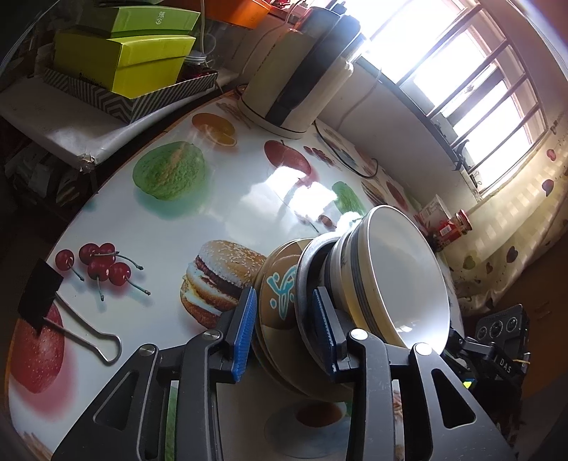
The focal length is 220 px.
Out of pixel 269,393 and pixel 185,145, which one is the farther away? pixel 185,145
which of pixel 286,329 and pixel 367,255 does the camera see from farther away pixel 286,329
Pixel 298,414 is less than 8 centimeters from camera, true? no
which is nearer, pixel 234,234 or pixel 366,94 pixel 234,234
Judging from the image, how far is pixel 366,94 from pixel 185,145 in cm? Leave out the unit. 50.6
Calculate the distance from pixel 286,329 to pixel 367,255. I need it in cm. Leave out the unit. 8.1
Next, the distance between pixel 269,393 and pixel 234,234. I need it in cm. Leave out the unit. 14.2
